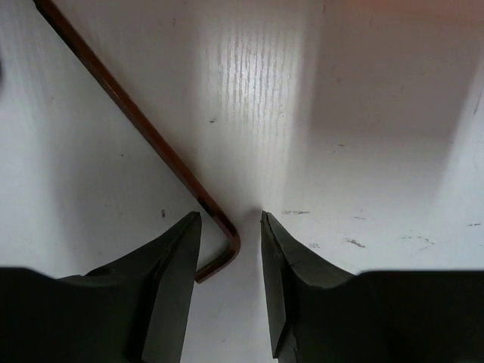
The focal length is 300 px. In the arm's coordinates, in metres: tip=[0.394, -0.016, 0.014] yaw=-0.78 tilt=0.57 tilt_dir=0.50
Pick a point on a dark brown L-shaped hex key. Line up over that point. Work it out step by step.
Dark brown L-shaped hex key: at (81, 54)
Spot straight below the gripper: (228, 216)
Offset right in the image ≈ -0.059 m
Offset up in the image ≈ 0.075 m
Image right, in the arm's axes = (cos(yaw), sin(yaw)) = (cos(-0.78), sin(-0.78)) = (0.711, -0.703)
Image up, in the arm's axes = (-sin(yaw), cos(yaw)) = (0.703, 0.711)
Move = offset right × image right + offset up × image up = -0.059 × (0.711, -0.703) + 0.075 × (0.703, 0.711) = (0.011, 0.095) m
New position = tip + move = (0.394, -0.016) + (0.011, 0.095) = (0.405, 0.079) m
Length of the move = √(0.011² + 0.095²) = 0.096 m
Lined up to begin with (within 0.02 m)? 0.096 ≥ 0.02, so no
